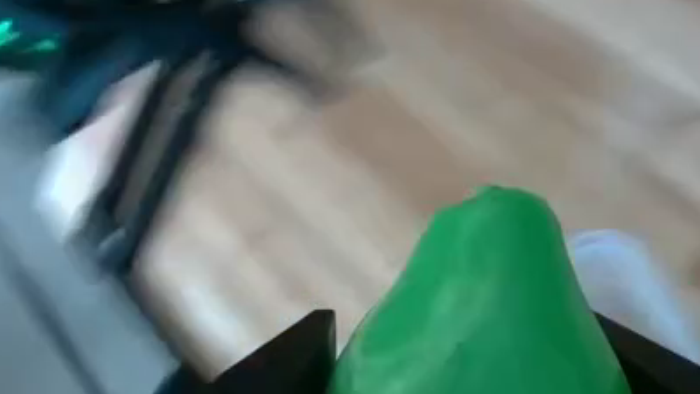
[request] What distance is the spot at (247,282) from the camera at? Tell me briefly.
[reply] Roughly 20.0 inches from the viewpoint.
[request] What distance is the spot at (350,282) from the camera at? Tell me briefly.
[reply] Roughly 17.5 inches from the viewpoint.
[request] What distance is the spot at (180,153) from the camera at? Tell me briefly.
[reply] Roughly 22.2 inches from the viewpoint.
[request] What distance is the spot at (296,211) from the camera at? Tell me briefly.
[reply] Roughly 18.9 inches from the viewpoint.
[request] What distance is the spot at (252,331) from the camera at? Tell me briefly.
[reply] Roughly 19.8 inches from the viewpoint.
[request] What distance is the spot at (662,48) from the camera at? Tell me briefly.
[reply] Roughly 12.7 inches from the viewpoint.
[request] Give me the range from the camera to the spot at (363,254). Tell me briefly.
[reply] Looks like 17.3 inches.
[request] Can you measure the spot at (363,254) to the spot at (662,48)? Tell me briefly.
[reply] roughly 9.7 inches
